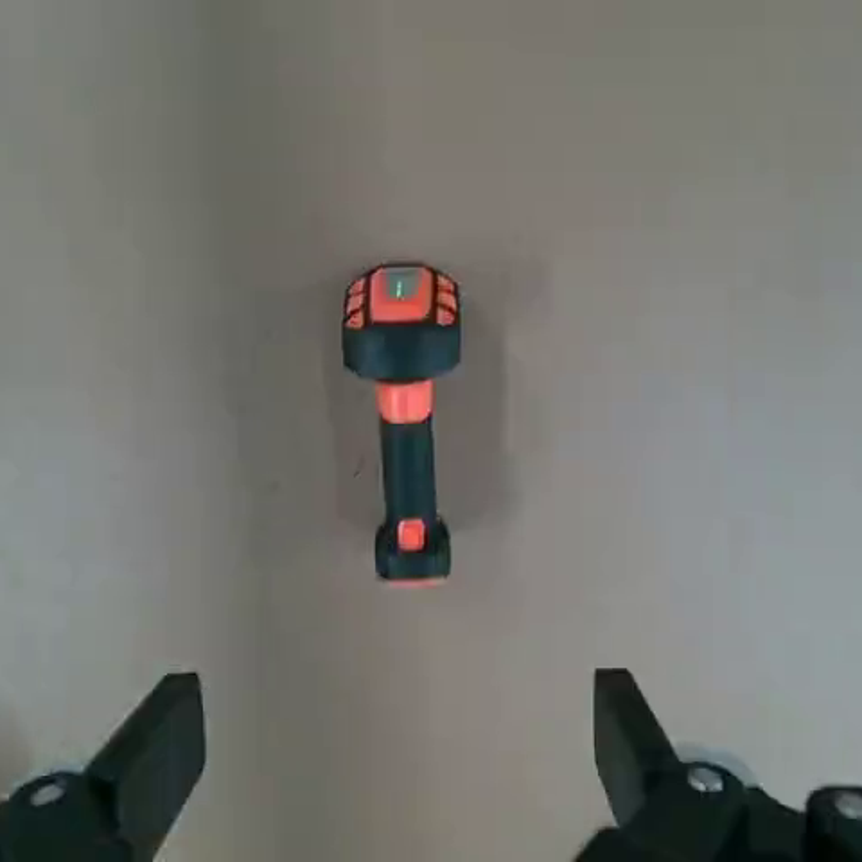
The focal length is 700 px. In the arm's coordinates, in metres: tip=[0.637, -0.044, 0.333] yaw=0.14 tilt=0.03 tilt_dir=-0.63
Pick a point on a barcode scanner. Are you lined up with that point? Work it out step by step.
Barcode scanner: pixel (401, 426)
Spot straight below the gripper: (419, 466)
Error right in the image ≈ -0.010 m
Error up in the image ≈ 0.025 m
Image right, in the arm's axes = (cos(yaw), sin(yaw)) = (cos(0.14), sin(0.14)) = (0.990, 0.140)
Image up, in the arm's axes = (-sin(yaw), cos(yaw)) = (-0.140, 0.990)
Move = error right · image right + error up · image up = -0.010 · (0.990, 0.140) + 0.025 · (-0.140, 0.990) = (-0.013, 0.023) m
Target = tip + move = (0.637, -0.044) + (-0.013, 0.023) = (0.624, -0.021) m
Length of the move = √((-0.013)² + 0.023²) = 0.026 m
Lined up (within 0.02 m)? 0.026 ≥ 0.02, so no
